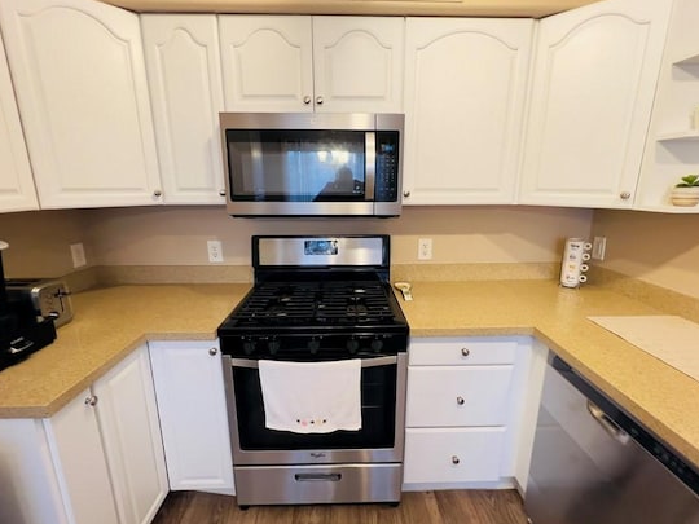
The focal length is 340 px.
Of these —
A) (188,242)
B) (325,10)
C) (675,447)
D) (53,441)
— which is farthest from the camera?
(188,242)

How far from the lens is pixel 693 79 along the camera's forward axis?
1209mm

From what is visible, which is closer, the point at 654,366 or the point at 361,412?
the point at 654,366

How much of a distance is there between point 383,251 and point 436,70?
865 millimetres

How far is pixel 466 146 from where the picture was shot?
5.13 ft

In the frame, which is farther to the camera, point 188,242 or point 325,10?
point 188,242

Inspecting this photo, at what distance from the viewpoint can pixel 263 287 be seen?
179 centimetres

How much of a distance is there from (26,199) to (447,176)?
1.67 meters

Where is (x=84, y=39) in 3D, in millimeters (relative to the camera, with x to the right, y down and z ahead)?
(-994, -836, 1310)

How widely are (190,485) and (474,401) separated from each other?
4.37ft

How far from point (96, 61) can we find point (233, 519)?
201cm

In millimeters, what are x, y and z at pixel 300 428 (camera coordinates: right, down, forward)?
(-195, 676, 1379)

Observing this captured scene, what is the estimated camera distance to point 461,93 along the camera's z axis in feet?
4.94

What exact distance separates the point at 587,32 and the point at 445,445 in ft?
5.92

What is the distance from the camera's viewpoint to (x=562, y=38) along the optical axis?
140 centimetres

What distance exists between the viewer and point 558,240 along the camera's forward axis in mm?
1968

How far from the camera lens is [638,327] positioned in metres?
1.31

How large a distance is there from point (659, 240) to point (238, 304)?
1913 mm

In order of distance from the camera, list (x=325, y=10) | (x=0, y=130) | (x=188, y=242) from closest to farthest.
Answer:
(x=0, y=130) < (x=325, y=10) < (x=188, y=242)

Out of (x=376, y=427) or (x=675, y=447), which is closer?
(x=675, y=447)

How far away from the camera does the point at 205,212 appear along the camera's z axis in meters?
1.90

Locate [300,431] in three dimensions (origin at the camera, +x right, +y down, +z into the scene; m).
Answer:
(-0.20, 0.69, 1.38)

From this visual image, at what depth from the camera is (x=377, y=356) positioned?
53.6 inches
